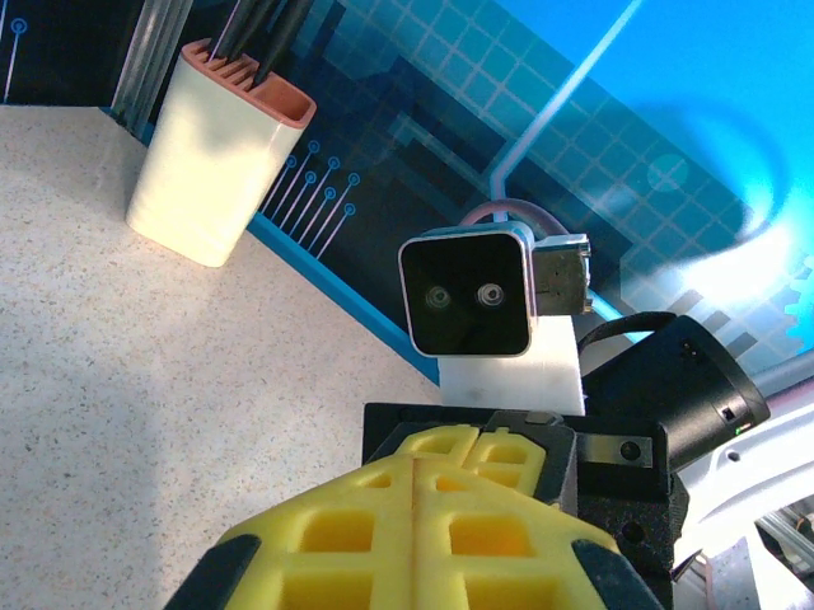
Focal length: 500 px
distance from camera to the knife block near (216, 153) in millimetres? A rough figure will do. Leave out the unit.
494

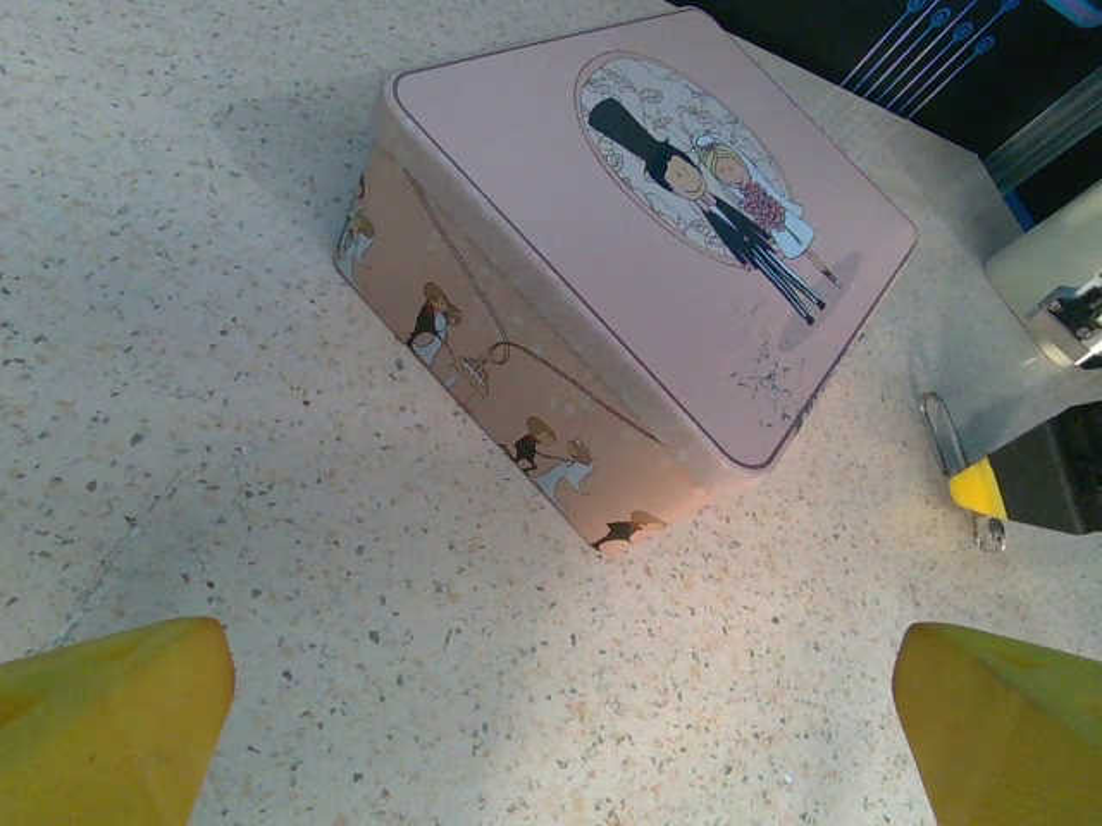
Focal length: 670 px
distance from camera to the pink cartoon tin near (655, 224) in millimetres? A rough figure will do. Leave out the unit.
245

